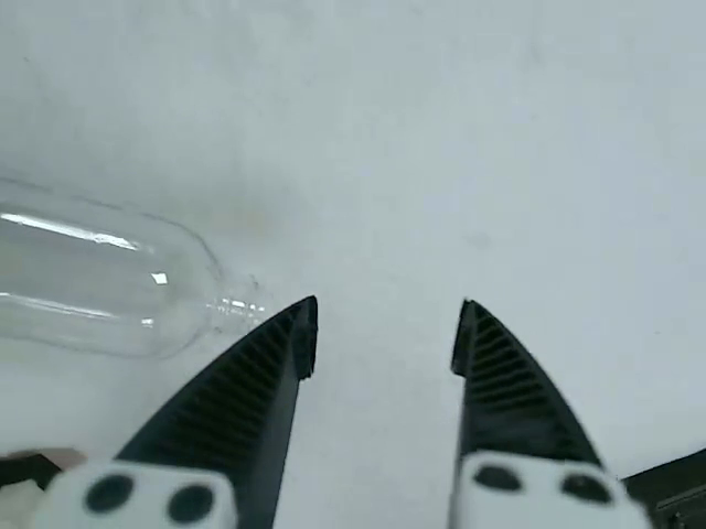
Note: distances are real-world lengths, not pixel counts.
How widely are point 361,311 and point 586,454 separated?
0.403 ft

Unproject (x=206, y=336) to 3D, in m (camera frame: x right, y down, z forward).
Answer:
(-0.058, 0.027, 0.183)

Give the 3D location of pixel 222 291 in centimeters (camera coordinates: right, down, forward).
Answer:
(-5.2, 1.0, 18.0)

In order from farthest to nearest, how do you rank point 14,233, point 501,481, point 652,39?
point 652,39 > point 14,233 > point 501,481

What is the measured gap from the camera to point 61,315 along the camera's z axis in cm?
16.6

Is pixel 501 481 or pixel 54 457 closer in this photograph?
pixel 501 481

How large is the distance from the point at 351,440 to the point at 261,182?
0.111 meters

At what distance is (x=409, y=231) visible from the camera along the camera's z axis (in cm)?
20.0

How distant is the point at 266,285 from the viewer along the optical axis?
18.5 cm

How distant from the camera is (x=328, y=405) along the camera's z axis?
0.201 meters

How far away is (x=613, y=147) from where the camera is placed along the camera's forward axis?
221 mm

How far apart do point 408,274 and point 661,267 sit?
12.9 cm

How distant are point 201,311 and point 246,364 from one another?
0.258 ft

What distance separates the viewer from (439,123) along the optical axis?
0.196m

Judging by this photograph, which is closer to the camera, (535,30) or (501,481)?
(501,481)

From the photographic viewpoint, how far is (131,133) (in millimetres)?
165

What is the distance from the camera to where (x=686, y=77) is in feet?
0.745

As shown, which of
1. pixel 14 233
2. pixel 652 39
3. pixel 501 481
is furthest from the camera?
pixel 652 39

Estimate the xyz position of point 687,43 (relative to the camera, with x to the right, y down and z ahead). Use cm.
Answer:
(14.6, -10.0, 22.5)

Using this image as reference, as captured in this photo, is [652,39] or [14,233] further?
[652,39]

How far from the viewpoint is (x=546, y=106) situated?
0.208 m

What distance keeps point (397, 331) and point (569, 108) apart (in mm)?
119

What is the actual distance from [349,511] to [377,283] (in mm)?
99
